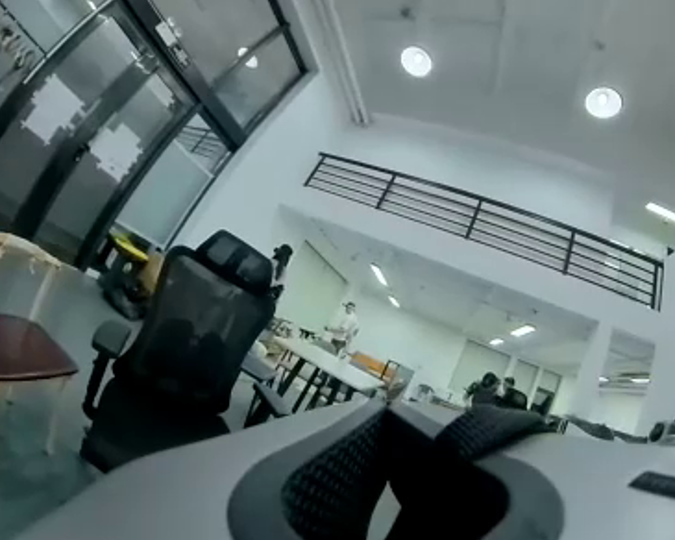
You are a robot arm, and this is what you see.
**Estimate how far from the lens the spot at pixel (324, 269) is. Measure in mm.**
6599 mm

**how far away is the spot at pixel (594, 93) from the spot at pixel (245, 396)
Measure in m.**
5.661 m

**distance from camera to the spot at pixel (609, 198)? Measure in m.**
3.181 m

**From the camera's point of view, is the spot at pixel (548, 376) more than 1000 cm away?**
no

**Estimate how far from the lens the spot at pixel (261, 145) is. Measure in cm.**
397.1 cm

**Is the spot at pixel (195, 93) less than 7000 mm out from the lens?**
yes

